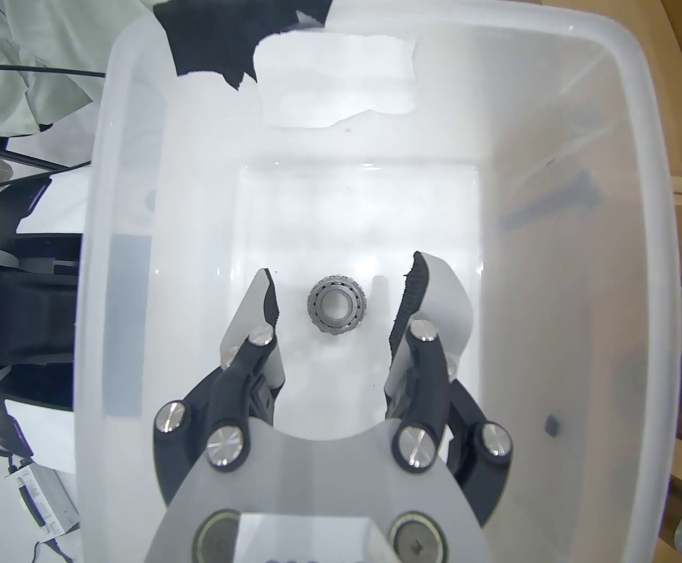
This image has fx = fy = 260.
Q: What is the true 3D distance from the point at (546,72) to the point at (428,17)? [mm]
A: 59mm
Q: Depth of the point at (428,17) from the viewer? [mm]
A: 82mm
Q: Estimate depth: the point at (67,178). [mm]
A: 442mm
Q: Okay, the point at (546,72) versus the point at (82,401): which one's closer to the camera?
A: the point at (82,401)
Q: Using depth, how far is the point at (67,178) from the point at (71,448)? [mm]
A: 485mm
